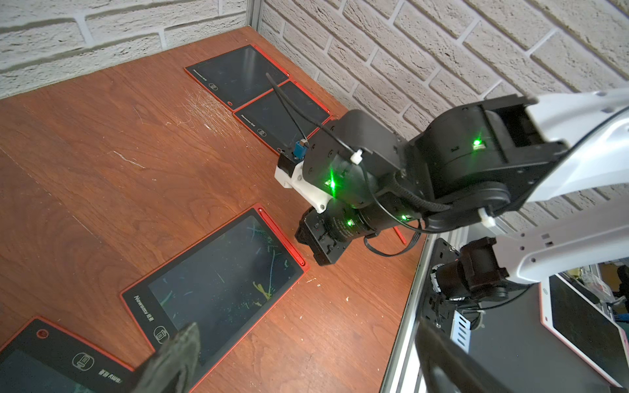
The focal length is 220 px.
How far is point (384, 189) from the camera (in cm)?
18.4
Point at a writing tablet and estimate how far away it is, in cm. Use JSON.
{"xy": [219, 285], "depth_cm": 31.8}
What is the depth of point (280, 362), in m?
0.305
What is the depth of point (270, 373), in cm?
29.5
